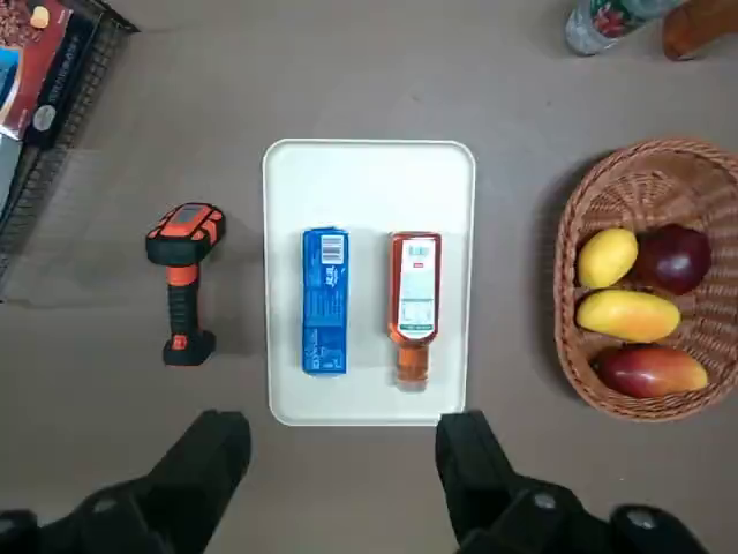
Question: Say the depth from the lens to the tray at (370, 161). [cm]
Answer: Approximately 56.3 centimetres.

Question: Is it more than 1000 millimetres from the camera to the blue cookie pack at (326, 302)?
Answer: No.

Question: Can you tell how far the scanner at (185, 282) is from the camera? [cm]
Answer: Its depth is about 49.2 centimetres.

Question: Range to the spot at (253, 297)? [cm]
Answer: Roughly 59.1 centimetres from the viewpoint.

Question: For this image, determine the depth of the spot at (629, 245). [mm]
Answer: About 529 millimetres.

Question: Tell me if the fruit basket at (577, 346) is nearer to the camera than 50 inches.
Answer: Yes.

